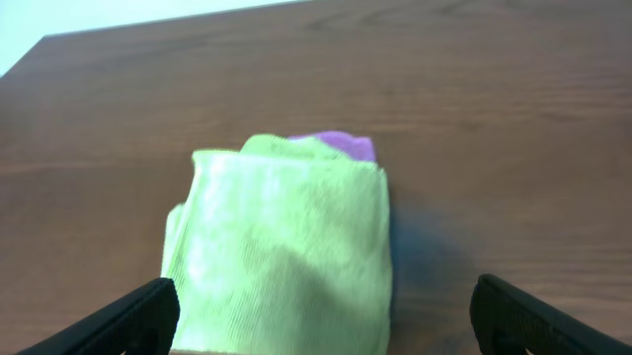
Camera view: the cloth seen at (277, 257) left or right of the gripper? left
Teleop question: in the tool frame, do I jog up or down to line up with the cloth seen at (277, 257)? down
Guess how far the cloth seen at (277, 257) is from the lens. approximately 0.212 meters
